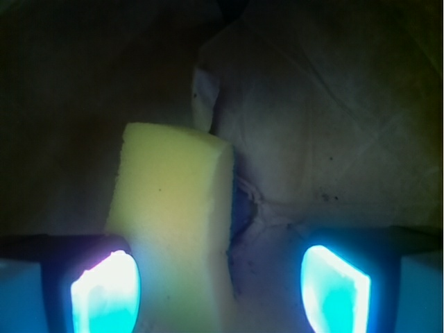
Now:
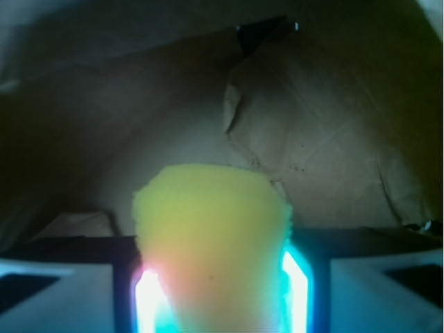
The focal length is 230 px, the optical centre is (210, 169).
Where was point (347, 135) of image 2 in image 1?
[399, 136]
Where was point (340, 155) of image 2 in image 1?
[391, 168]
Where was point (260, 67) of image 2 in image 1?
[251, 37]
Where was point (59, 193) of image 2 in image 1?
out of view
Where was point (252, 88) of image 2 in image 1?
[241, 73]
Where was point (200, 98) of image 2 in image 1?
[158, 98]
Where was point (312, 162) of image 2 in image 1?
[350, 184]
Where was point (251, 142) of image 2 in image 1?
[249, 162]
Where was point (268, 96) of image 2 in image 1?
[269, 84]
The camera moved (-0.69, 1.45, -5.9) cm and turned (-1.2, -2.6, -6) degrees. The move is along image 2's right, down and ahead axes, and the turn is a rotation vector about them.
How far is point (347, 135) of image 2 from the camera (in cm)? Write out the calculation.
In image 1: (399, 136)
Lens distortion: too large to triangulate
Depth by eye ≈ 14.0 cm
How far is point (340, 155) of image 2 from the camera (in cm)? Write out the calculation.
In image 1: (391, 168)
Lens distortion: too large to triangulate
Depth by eye ≈ 14.2 cm
